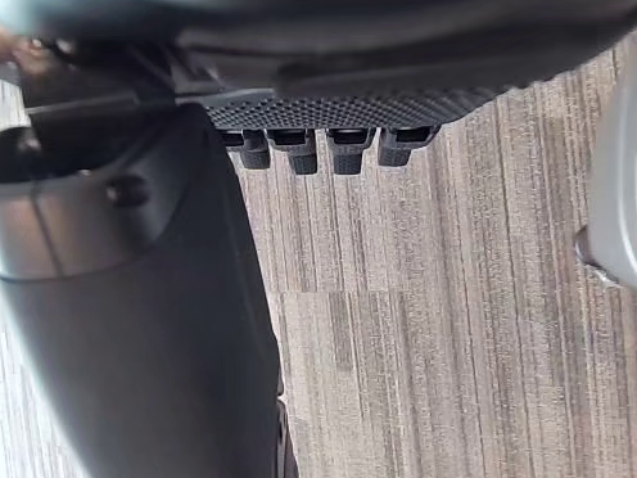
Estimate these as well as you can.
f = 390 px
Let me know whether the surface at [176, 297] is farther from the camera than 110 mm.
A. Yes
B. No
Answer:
B
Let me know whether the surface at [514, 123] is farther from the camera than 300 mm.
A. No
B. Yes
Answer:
B
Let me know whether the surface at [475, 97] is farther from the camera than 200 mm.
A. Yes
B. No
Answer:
B
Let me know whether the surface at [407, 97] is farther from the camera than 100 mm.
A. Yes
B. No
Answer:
B
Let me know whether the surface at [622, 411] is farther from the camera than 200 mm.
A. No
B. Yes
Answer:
B
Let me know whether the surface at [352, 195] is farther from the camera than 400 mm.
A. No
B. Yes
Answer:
B
